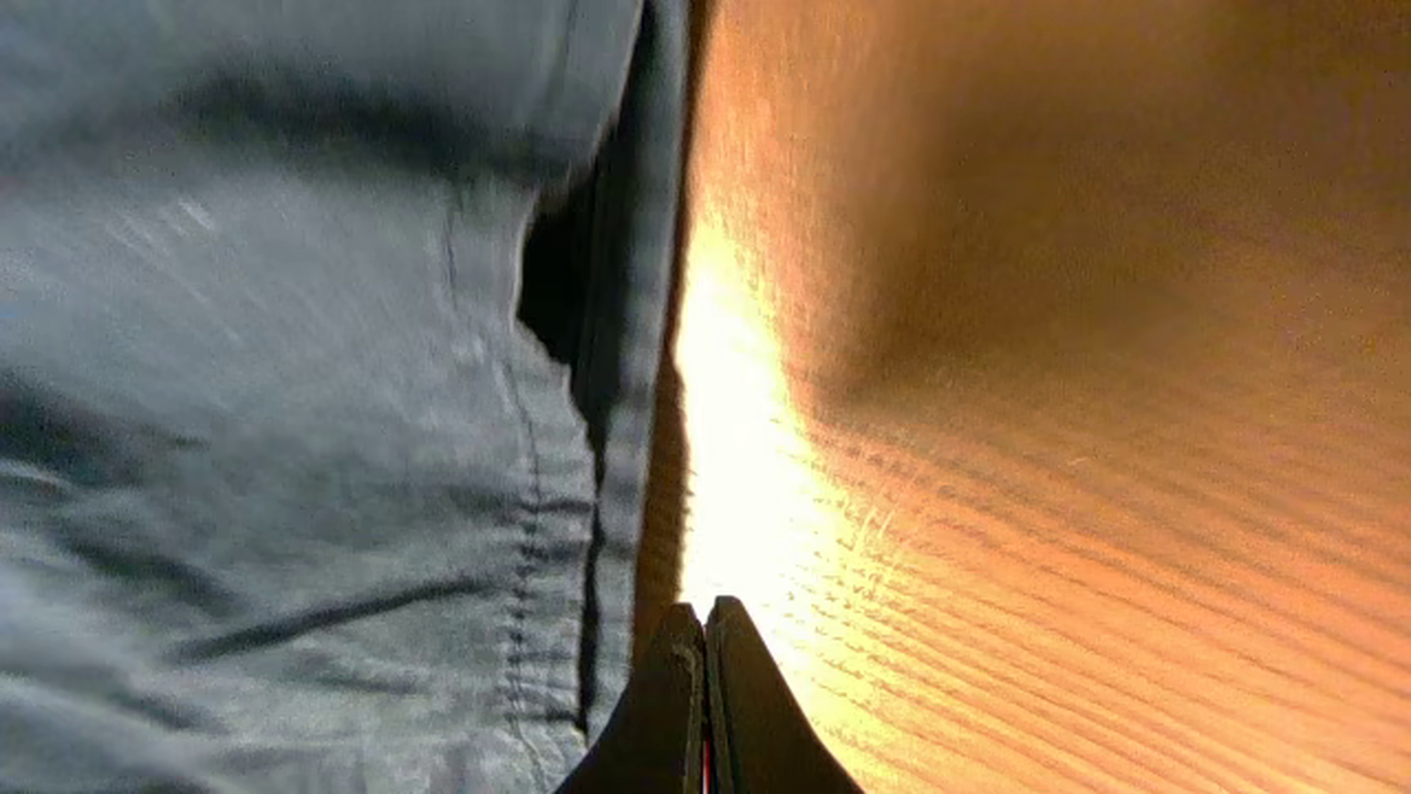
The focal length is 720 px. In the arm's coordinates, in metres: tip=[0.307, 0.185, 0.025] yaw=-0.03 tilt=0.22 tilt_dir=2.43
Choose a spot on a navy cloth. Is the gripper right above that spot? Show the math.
Navy cloth: pixel (320, 475)
Going straight down, the gripper lands at: (734, 525)
Gap right in the picture ≈ -0.086 m
Gap up in the picture ≈ 0.002 m
Picture right, in the arm's axes = (cos(yaw), sin(yaw)) = (cos(-0.03), sin(-0.03)) = (1.000, -0.030)
Picture up, in the arm's axes = (-sin(yaw), cos(yaw)) = (0.030, 1.000)
Move = gap right × picture right + gap up × picture up = -0.086 × (1.000, -0.030) + 0.002 × (0.030, 1.000) = (-0.086, 0.005) m
New position = tip + move = (0.307, 0.185) + (-0.086, 0.005) = (0.221, 0.190) m
Length of the move = √((-0.086)² + 0.005²) = 0.086 m
Lined up (within 0.02 m)? 0.086 ≥ 0.02, so no
